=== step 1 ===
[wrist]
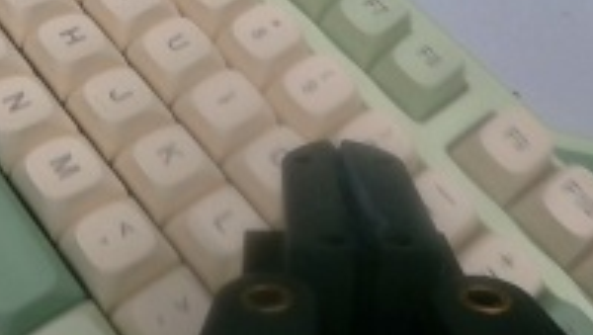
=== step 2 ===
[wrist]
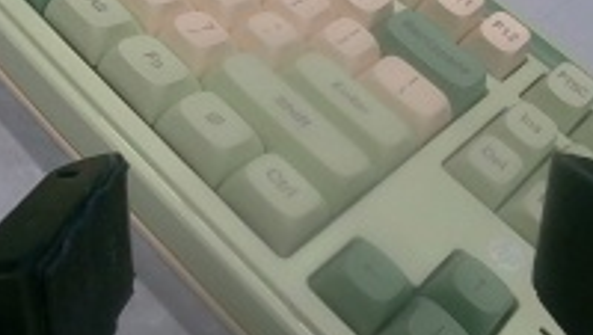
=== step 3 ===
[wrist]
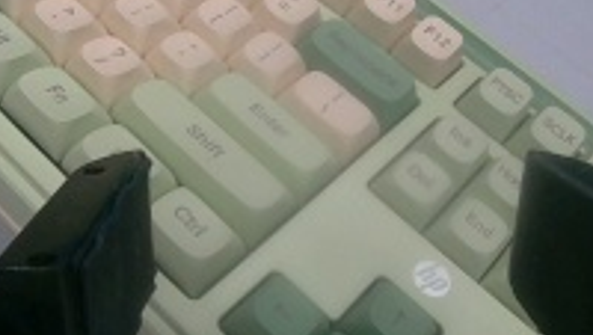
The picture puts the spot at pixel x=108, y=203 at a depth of 8.5 cm.
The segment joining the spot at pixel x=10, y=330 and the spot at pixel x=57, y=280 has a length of 0.8 cm.
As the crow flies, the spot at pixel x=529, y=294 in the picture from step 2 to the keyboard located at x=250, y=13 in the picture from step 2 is 10.9 cm.
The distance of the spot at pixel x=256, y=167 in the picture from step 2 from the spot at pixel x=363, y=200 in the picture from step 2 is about 3.0 cm.
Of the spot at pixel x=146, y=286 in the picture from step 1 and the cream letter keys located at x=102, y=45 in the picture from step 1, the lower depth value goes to the spot at pixel x=146, y=286 in the picture from step 1.
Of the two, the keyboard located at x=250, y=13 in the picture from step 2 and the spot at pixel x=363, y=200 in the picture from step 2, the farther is the keyboard located at x=250, y=13 in the picture from step 2.
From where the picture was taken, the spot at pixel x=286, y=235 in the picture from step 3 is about 15.8 cm away.
